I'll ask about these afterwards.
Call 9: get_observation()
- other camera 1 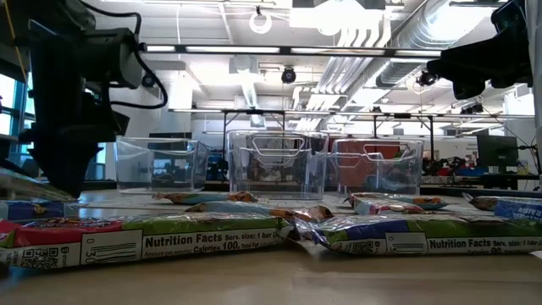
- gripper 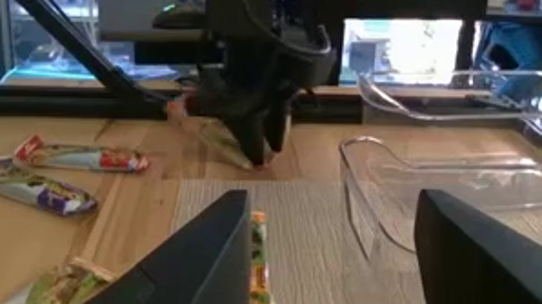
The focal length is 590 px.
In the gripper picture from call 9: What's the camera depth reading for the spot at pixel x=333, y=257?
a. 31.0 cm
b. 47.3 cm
b. 47.3 cm
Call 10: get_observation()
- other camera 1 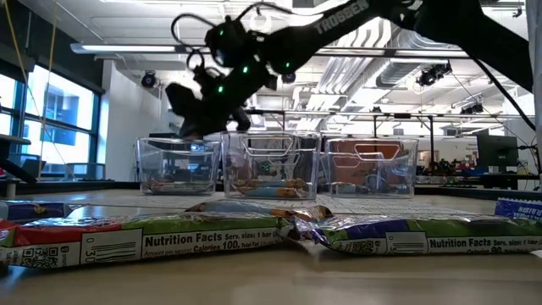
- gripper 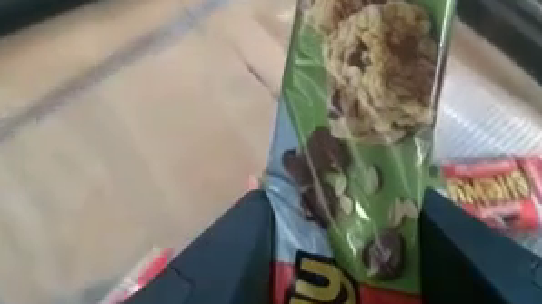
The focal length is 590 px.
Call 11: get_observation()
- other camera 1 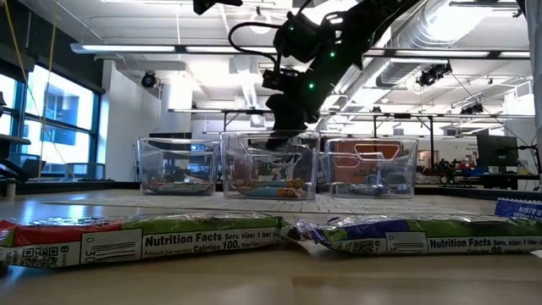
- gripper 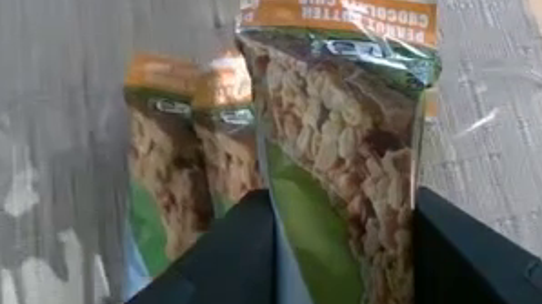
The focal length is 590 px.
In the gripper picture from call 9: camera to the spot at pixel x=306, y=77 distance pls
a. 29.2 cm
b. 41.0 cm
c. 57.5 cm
c. 57.5 cm
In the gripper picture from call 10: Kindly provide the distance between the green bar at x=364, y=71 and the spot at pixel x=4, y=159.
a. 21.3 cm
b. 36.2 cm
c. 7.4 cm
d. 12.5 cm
a. 21.3 cm
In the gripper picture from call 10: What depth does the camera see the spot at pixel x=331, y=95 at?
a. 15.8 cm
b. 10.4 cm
b. 10.4 cm
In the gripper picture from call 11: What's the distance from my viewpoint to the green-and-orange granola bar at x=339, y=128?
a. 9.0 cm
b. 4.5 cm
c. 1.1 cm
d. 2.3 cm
a. 9.0 cm
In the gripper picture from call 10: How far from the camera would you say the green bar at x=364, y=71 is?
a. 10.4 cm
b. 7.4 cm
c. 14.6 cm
a. 10.4 cm
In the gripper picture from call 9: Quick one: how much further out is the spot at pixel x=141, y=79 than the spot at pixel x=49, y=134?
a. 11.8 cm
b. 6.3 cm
a. 11.8 cm
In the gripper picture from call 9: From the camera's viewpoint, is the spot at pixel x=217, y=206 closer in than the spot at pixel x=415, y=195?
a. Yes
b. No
a. Yes
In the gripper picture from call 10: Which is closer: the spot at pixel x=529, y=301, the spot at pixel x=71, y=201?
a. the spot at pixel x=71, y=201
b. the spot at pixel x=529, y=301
b. the spot at pixel x=529, y=301
